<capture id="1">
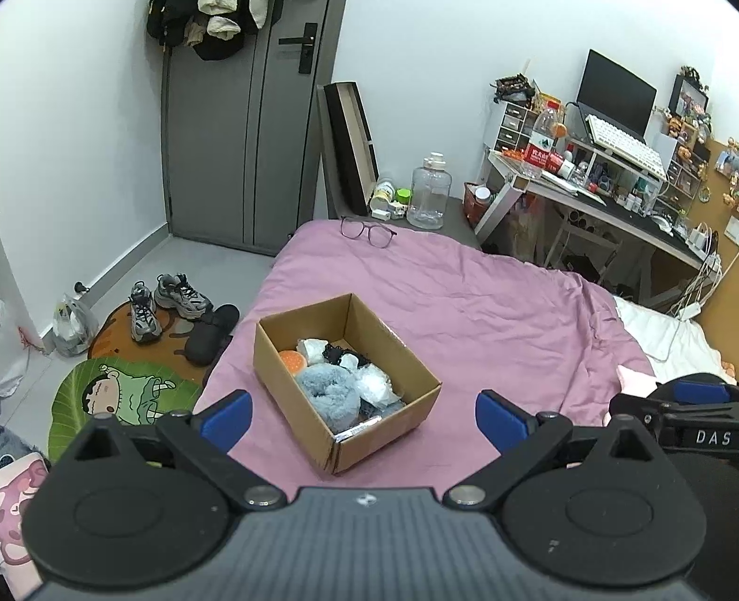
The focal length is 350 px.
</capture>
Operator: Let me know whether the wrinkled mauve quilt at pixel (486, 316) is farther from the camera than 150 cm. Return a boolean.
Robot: False
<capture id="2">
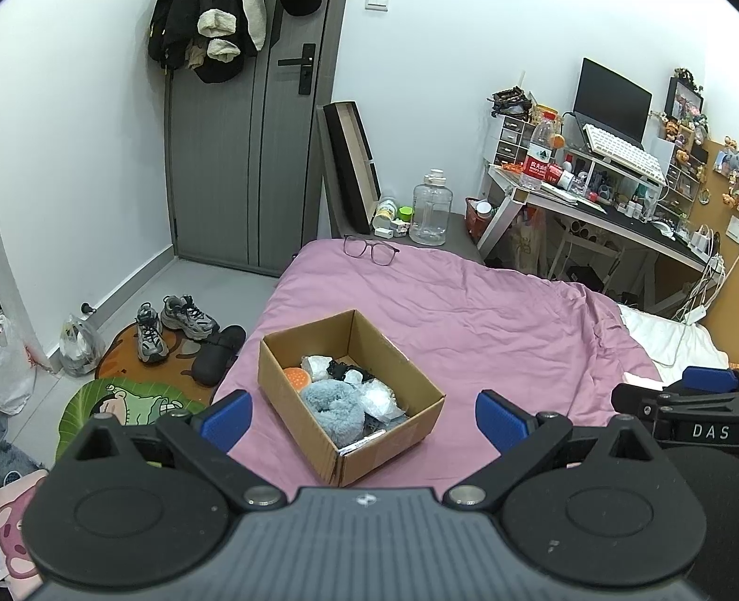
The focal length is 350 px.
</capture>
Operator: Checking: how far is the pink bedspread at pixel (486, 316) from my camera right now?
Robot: 71.5 cm
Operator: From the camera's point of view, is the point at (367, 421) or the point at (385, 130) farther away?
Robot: The point at (385, 130)
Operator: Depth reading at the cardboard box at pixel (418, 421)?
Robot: 38.8 cm
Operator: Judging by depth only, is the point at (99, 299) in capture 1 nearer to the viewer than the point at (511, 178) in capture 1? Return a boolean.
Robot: False
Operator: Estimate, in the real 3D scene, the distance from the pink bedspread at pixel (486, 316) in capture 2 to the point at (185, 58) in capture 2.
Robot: 136.4 cm
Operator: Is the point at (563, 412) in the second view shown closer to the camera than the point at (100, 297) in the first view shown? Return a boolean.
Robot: True
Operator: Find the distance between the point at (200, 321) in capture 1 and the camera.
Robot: 111.7 cm
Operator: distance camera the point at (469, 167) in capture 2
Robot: 124.7 cm
